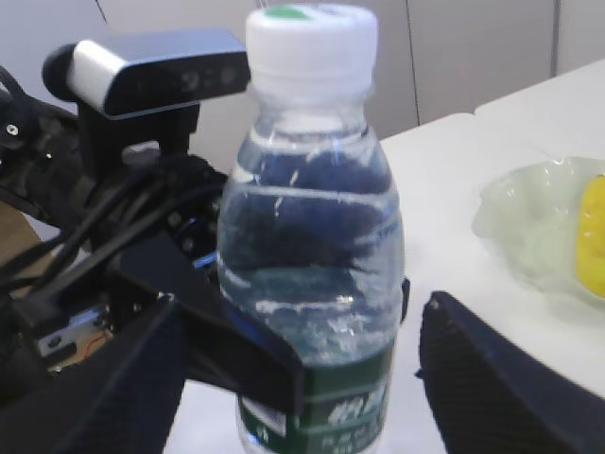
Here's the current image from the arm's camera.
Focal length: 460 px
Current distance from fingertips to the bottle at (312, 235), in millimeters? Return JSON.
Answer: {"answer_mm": 20}
